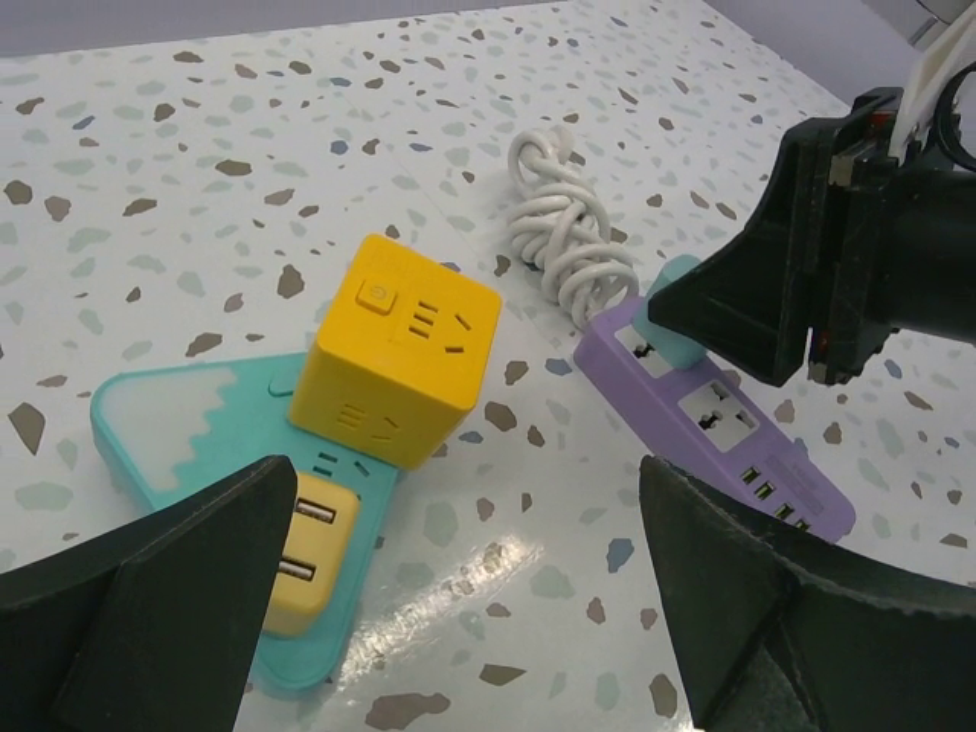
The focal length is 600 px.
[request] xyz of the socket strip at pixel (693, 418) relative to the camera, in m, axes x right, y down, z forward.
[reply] (0.095, 0.023, 0.290)
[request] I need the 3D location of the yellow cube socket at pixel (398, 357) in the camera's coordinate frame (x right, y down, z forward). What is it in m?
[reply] (-0.034, -0.005, 0.202)
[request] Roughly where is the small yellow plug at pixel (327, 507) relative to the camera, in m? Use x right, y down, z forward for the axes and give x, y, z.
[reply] (-0.052, 0.042, 0.182)
